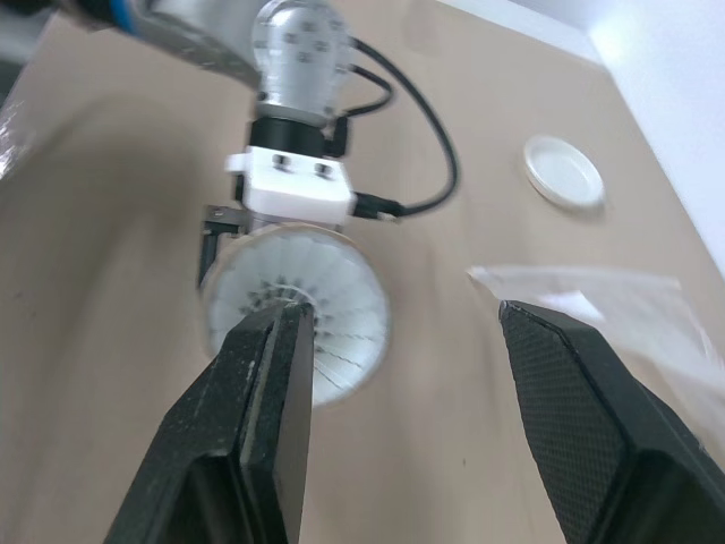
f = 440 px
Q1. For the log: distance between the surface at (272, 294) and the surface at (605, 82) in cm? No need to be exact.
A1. About 76 cm, straight-line.

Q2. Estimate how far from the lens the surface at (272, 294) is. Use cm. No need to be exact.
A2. Maybe 18 cm.

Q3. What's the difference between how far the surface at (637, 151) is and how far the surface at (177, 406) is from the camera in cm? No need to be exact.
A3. That's about 57 cm.

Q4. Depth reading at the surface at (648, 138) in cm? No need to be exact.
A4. That's 64 cm.

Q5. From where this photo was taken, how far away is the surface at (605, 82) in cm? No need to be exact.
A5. The depth is 72 cm.

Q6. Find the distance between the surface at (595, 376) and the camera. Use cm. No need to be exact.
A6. It's 7 cm away.

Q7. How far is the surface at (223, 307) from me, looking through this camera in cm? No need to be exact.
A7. 17 cm from the camera.

